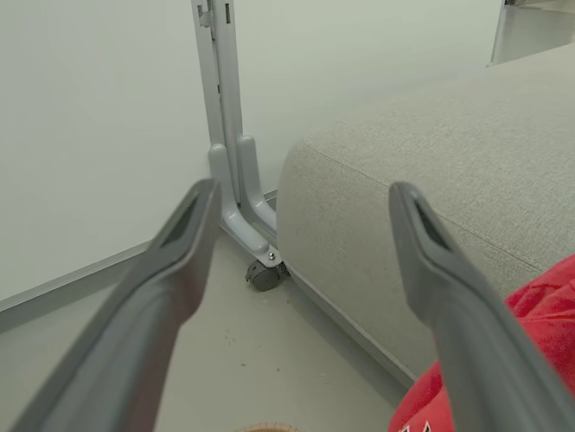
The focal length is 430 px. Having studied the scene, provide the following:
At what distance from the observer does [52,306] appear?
0.809 metres

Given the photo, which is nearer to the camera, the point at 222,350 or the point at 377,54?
the point at 222,350

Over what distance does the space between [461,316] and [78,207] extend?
30.23 inches

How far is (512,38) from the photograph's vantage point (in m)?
2.892

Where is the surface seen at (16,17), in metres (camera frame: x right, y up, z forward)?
(-0.374, 0.273, 0.553)

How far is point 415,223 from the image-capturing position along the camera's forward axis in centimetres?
9.0

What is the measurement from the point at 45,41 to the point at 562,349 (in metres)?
0.694

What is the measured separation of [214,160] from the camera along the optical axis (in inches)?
33.30

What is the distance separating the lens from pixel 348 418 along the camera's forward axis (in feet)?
2.044

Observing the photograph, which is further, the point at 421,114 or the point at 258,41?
the point at 258,41

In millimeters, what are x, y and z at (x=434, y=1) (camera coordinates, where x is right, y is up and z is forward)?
(383, 556, 1041)

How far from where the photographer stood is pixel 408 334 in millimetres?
513

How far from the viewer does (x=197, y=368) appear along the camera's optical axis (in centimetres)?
69.5

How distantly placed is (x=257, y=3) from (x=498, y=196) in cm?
56.4

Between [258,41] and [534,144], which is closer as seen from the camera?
[534,144]

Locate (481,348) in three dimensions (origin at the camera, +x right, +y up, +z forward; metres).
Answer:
(0.029, -0.020, 0.065)

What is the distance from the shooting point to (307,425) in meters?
0.615

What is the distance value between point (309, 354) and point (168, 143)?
1.463 ft

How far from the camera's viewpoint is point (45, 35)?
583 millimetres

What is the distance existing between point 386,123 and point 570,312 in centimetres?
48.9

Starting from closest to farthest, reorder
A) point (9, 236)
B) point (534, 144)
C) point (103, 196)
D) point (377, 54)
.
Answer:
point (534, 144) < point (9, 236) < point (103, 196) < point (377, 54)

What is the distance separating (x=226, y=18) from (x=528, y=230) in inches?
23.72

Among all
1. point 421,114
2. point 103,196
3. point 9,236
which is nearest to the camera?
point 421,114
